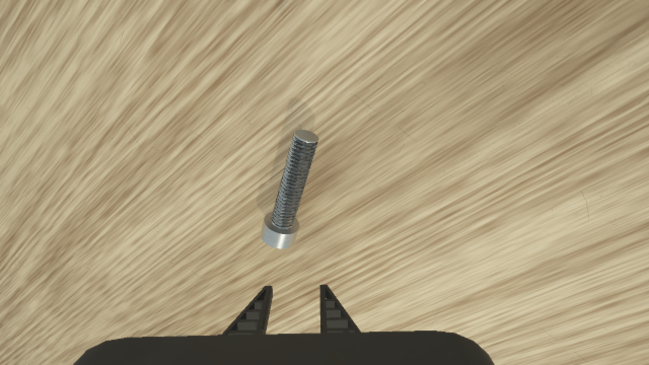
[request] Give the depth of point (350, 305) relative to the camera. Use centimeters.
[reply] 30.7cm.
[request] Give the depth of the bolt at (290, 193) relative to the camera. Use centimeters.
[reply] 24.9cm.
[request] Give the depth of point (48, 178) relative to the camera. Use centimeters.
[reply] 31.5cm.
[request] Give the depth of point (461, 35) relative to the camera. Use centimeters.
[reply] 20.5cm.
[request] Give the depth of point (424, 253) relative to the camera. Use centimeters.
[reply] 27.1cm.
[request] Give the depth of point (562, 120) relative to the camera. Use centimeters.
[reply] 21.3cm.
